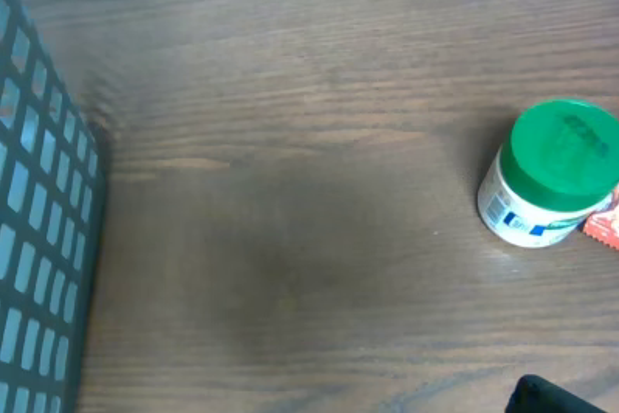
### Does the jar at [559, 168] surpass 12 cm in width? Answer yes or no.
no

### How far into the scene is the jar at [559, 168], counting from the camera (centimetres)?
28.6

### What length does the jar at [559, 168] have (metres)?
0.097

